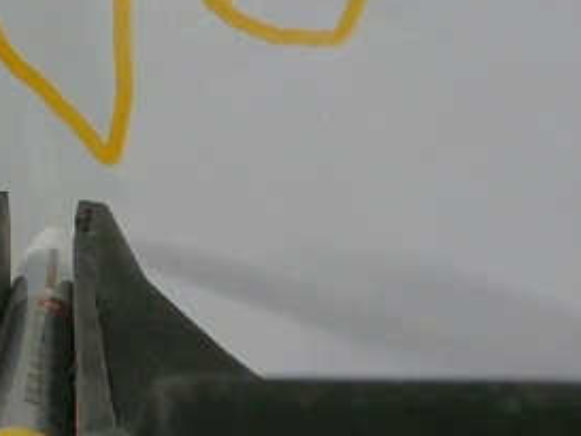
Query: Which lies at the greater depth: pixel (50, 107) or pixel (567, 218)?
Result: Of pixel (50, 107) and pixel (567, 218), the one with the larger depth is pixel (567, 218).
Query: Which lies at the greater depth: pixel (548, 290) or pixel (173, 334)?
Result: Of pixel (548, 290) and pixel (173, 334), the one with the larger depth is pixel (548, 290).
Query: how far away is pixel (124, 103) from the camera in this shot
I need it in inches. Roughly is fine.
Result: Pixel (124, 103) appears at a camera distance of 8 inches.
Query: Depth to pixel (562, 90), please. I need it in inches. Roughly is fine.
Result: Pixel (562, 90) appears at a camera distance of 9 inches.
